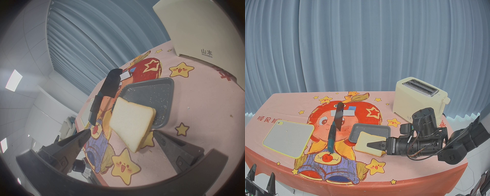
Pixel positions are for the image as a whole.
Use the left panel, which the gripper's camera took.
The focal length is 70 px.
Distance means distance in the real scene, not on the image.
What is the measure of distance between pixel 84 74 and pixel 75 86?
1.98 meters

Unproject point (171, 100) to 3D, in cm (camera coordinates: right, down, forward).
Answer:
(8.9, 0.4, 10.3)

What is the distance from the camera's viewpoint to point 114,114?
0.496ft

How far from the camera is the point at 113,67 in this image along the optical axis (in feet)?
3.82

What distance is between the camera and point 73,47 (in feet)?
3.26

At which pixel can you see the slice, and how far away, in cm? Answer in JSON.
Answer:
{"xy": [130, 122], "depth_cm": 10.9}

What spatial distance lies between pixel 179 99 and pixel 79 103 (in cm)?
406.9

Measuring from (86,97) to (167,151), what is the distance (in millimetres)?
4011

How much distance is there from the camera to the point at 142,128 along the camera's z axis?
0.09 metres

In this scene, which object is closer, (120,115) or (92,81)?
(120,115)

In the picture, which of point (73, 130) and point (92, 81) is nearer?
point (92, 81)

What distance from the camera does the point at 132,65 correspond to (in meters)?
0.36

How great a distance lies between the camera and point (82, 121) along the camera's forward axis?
1.266ft

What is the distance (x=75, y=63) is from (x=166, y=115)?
214.7 cm

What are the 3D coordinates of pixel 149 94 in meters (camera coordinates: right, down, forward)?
(0.061, -0.007, 0.145)

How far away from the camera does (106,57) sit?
101.2cm

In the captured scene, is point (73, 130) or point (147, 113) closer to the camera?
point (147, 113)

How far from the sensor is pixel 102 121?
0.729 feet
